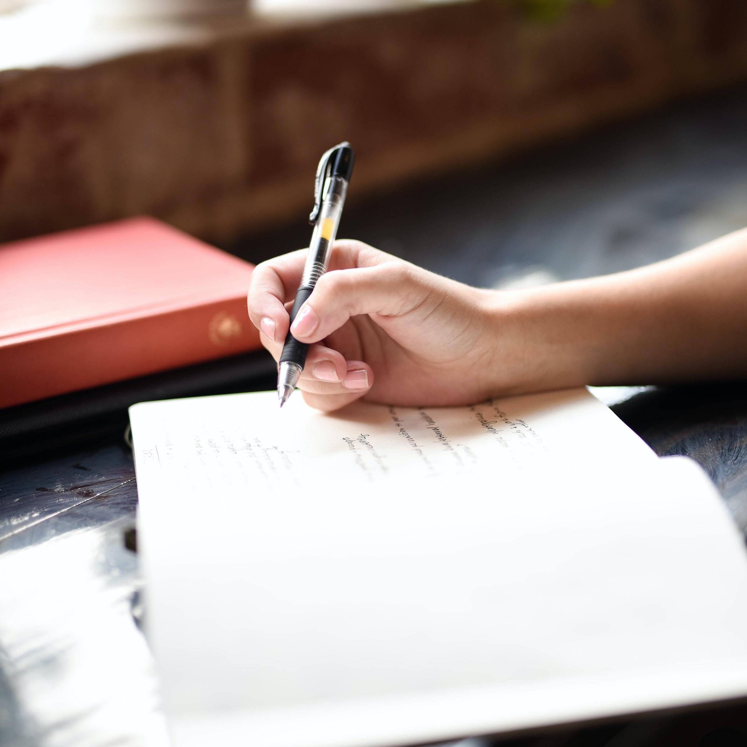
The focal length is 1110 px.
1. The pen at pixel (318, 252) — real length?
Approximately 13.7 centimetres.
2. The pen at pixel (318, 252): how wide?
Approximately 0.9 centimetres.
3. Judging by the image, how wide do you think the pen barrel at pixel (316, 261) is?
Approximately 1.0 centimetres.
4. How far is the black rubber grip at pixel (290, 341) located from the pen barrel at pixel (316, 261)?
Approximately 4.8 centimetres.
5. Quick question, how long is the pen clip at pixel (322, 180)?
Approximately 4.2 centimetres.
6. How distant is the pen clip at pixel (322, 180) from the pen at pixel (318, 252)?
Approximately 4.8 centimetres.
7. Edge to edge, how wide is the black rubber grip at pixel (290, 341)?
Approximately 1.1 centimetres.
